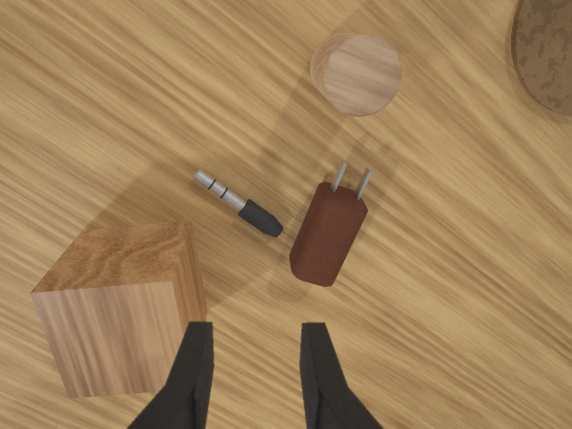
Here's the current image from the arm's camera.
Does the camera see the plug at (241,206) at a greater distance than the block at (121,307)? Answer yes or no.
yes
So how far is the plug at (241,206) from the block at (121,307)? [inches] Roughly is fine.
3 in
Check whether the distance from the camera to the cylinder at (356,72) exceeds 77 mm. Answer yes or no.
yes
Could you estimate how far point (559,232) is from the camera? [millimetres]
244 mm
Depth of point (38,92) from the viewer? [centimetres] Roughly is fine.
19 cm
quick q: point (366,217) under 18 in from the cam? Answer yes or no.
yes
